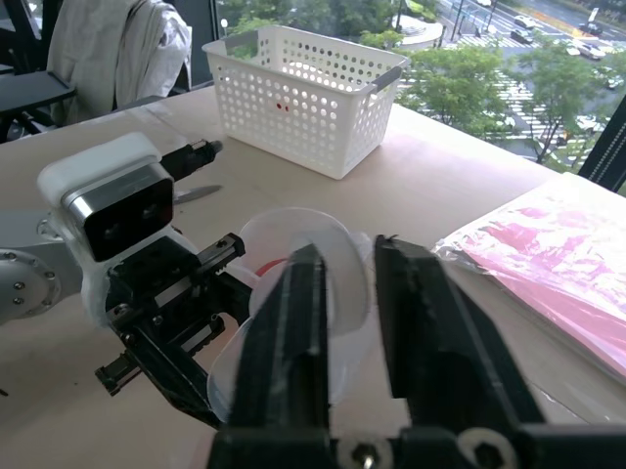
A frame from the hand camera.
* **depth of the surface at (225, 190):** 49cm
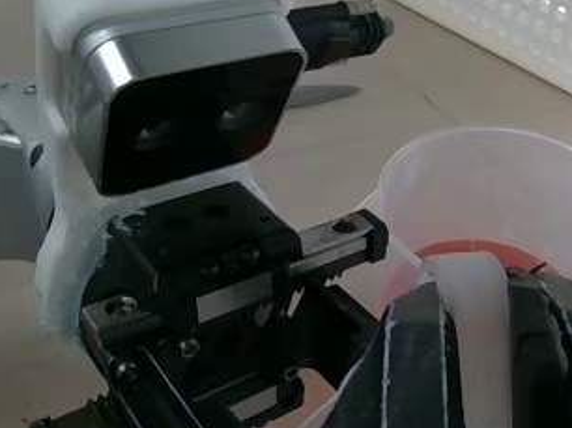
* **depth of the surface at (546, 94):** 46cm
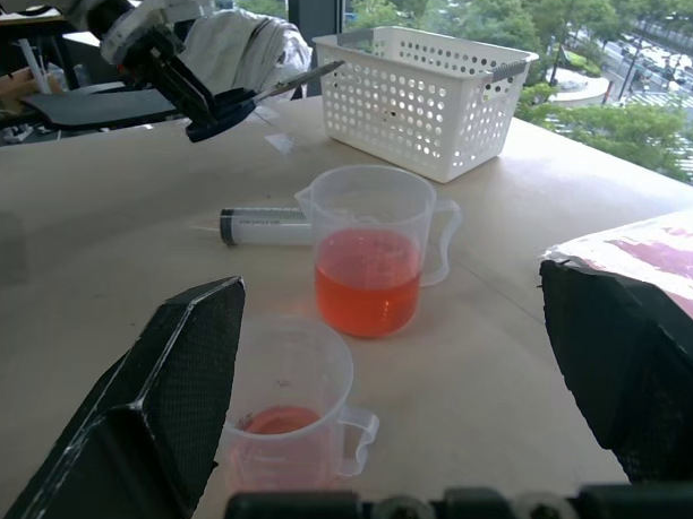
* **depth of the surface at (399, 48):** 67cm
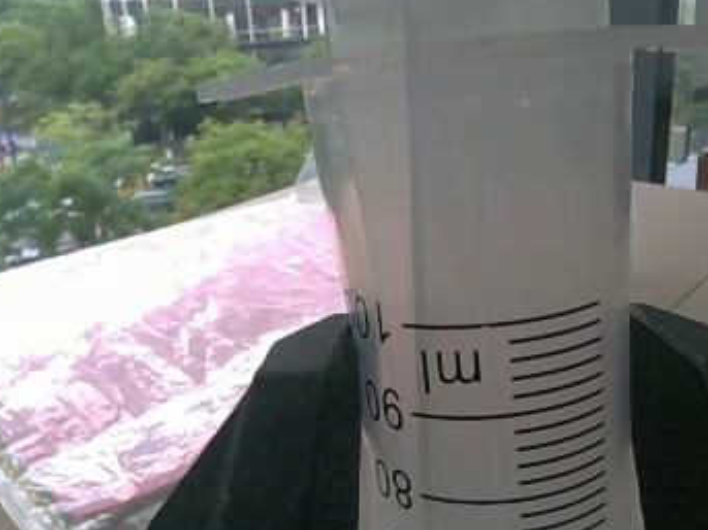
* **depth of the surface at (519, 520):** 9cm
